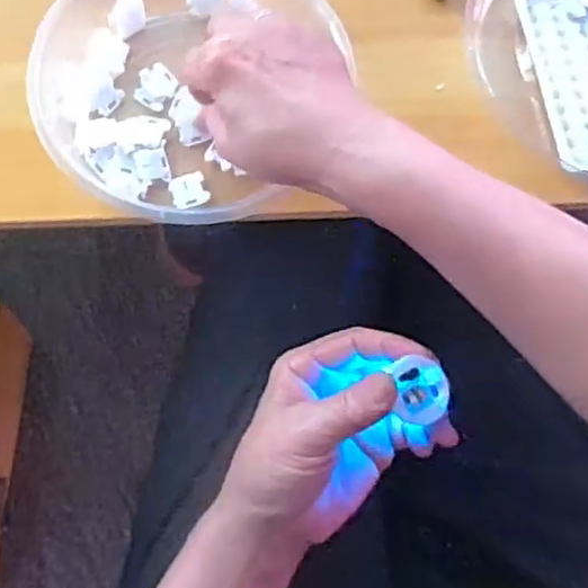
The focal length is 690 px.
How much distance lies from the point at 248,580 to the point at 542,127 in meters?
0.310

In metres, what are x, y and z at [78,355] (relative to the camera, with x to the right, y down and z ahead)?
(-0.285, 0.079, 0.909)

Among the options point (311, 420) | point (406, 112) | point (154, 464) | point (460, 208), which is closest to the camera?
point (460, 208)

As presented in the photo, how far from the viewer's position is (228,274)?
959 millimetres

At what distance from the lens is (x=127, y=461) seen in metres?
0.924

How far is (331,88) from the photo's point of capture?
0.339 meters

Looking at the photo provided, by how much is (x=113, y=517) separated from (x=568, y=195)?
0.697m

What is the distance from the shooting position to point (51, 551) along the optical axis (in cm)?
87.3

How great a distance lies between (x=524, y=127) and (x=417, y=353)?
0.162 meters

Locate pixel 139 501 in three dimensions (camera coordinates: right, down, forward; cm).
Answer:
(-20.2, 25.5, 92.6)

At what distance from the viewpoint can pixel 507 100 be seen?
45.0 centimetres

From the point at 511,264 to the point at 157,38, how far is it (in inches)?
10.24

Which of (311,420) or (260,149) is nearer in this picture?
(260,149)

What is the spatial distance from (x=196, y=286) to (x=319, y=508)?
57.3 cm

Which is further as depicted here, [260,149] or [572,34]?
[572,34]

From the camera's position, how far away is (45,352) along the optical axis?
2.926ft

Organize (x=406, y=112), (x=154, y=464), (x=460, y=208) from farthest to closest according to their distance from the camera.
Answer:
(x=154, y=464) > (x=406, y=112) > (x=460, y=208)

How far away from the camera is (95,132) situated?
1.321ft

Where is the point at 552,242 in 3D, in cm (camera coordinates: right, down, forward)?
(11.0, -2.6, 33.0)

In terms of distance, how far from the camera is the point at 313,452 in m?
0.379

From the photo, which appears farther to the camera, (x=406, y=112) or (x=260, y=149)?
(x=406, y=112)

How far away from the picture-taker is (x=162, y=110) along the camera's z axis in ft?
1.366

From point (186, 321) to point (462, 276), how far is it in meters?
0.650
